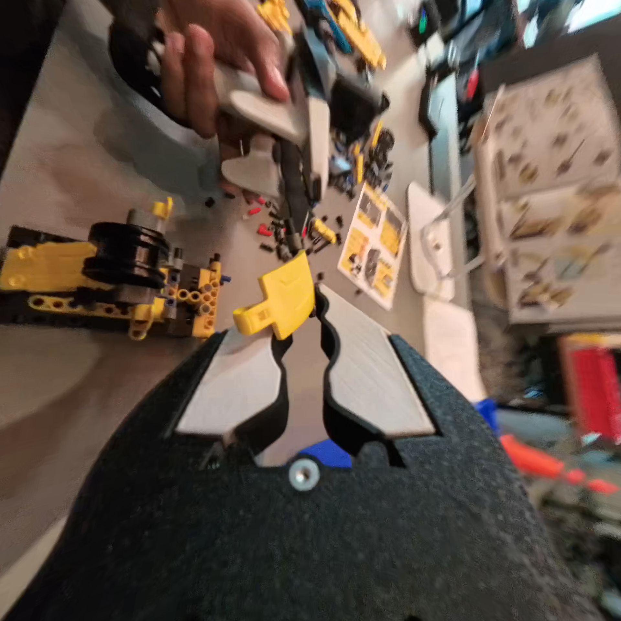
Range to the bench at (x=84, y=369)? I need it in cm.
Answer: approximately 18.2 cm
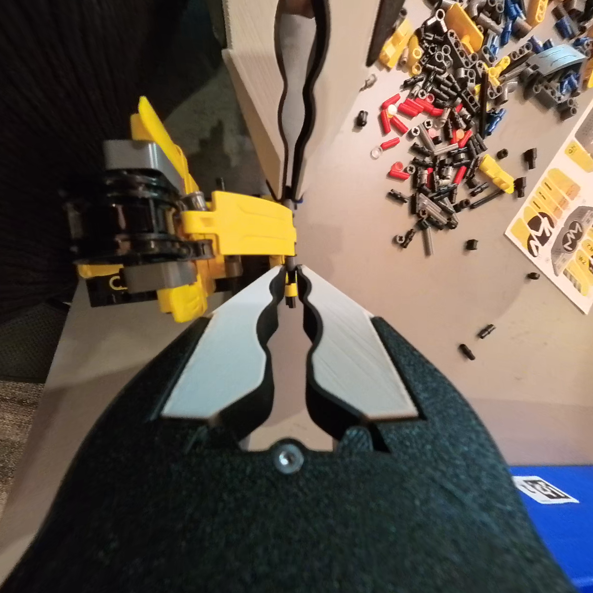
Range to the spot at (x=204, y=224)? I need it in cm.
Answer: approximately 9.5 cm
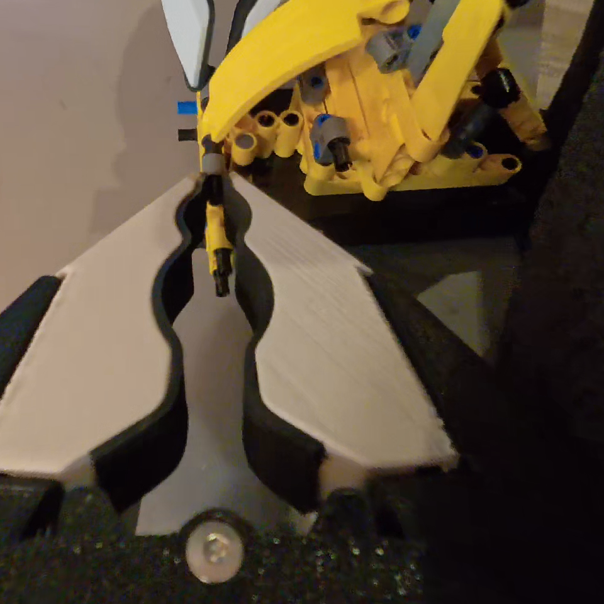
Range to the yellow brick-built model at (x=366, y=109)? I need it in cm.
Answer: approximately 14.2 cm
